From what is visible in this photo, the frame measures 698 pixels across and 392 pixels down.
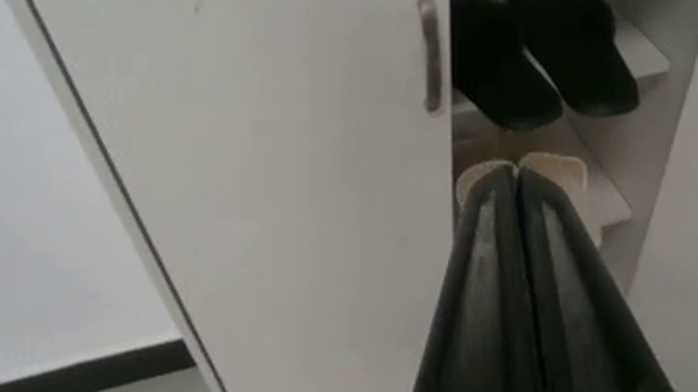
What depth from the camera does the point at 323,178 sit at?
607 millimetres

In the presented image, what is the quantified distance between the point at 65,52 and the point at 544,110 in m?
0.404

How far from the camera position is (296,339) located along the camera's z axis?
2.476ft

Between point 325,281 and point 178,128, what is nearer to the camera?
point 178,128

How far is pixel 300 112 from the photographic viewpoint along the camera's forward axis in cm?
55.4

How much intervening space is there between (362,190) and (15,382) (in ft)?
2.692

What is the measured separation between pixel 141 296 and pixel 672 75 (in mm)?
825

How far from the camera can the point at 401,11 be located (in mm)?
512

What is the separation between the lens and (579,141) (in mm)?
981

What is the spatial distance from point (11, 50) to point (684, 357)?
0.901 m

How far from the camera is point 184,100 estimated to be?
526 mm

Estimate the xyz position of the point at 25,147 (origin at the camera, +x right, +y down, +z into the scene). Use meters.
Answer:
(-0.386, -0.058, 0.900)

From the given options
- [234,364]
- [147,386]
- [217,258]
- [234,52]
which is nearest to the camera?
[234,52]

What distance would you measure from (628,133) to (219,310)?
53.2cm

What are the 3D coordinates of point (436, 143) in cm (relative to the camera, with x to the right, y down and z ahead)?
(7.9, -4.7, 60.2)

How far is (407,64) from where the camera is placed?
54.5cm

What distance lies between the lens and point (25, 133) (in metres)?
0.887

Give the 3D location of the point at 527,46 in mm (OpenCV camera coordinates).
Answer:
(196, -165, 733)

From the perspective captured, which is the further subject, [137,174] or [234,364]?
[234,364]

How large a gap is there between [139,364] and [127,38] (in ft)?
2.734

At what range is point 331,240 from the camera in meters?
0.662

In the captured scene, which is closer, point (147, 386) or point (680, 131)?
point (680, 131)

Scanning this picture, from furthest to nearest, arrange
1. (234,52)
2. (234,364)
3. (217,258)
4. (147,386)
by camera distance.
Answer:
(147,386)
(234,364)
(217,258)
(234,52)
